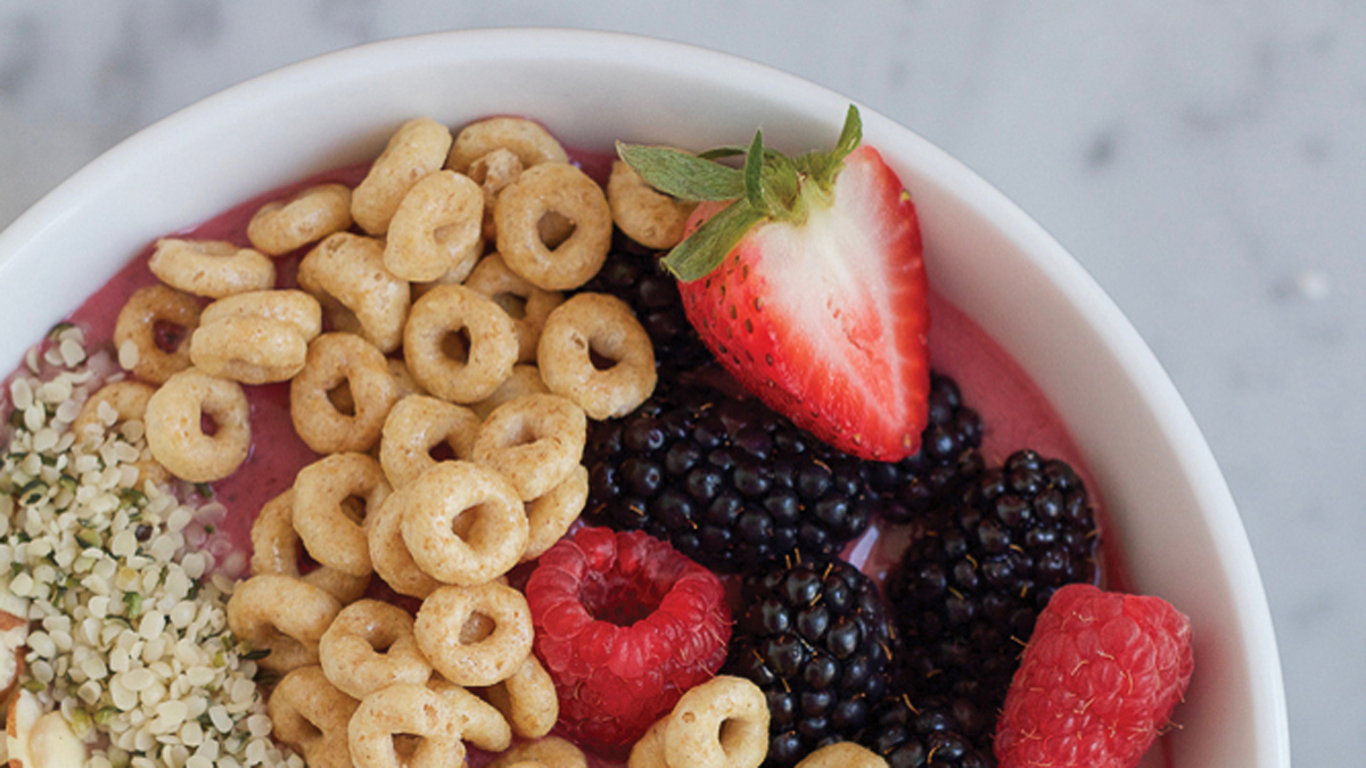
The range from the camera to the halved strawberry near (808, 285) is 15.9 centimeters.
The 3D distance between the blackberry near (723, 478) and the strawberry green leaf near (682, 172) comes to 3.0 centimeters.
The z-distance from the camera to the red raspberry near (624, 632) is 15.6 centimeters.
